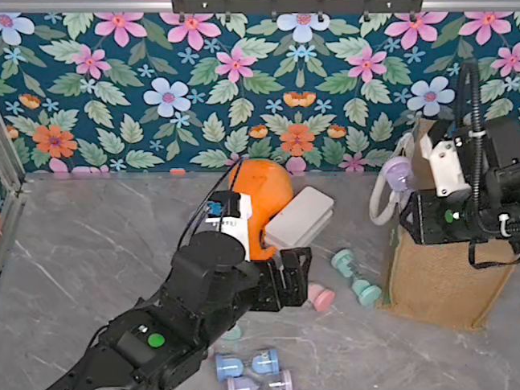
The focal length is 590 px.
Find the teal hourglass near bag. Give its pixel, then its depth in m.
(342, 259), 1.050 m
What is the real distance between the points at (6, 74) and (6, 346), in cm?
48.7
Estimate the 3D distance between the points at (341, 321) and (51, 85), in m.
0.683
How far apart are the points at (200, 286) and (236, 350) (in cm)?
44.9
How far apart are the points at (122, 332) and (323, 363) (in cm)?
48.2
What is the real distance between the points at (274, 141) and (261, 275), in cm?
58.8
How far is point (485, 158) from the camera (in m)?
0.593
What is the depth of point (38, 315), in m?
1.024
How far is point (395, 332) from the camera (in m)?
1.003
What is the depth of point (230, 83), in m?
1.096
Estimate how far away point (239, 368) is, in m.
0.931
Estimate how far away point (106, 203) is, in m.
1.192
